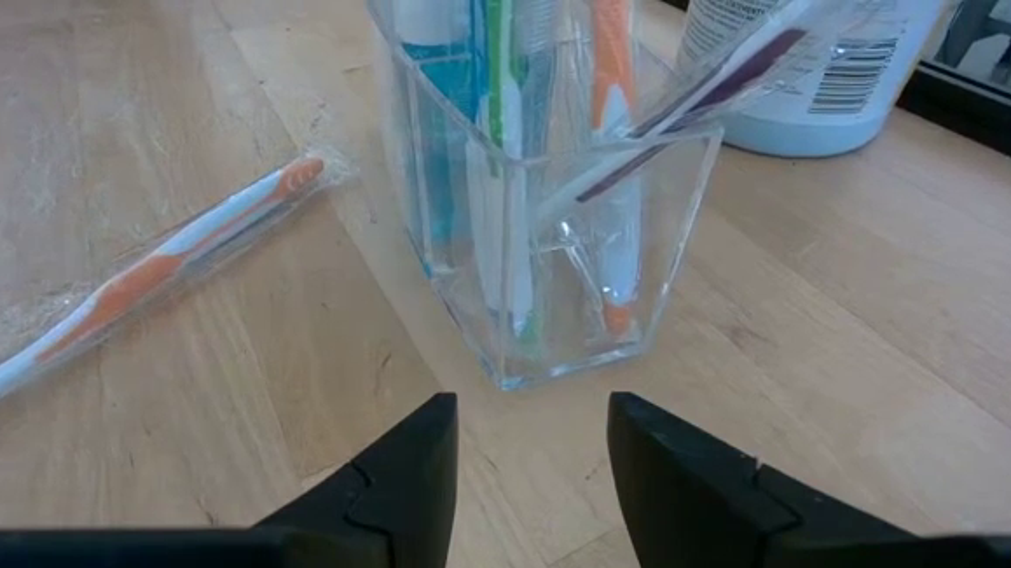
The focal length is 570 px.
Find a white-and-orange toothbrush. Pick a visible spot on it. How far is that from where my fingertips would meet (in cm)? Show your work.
Where the fingertips would meet: at (532, 415), depth ≈ 10.9 cm
White-and-orange toothbrush: at (259, 203), depth ≈ 22.8 cm
Ahead = object depth − fingertip depth = 22.8 − 10.9 = 11.9 cm
Right of the fingertips ≈ -9.9 cm
Down from the fingertips ≈ -6.5 cm
Total distance = √(ahead² + right² + down²) = √(11.9² + (-9.9)² + (-6.5)²) = 16.8 cm
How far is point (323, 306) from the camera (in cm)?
19.9
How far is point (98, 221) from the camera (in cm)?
23.3
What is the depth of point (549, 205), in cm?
14.2
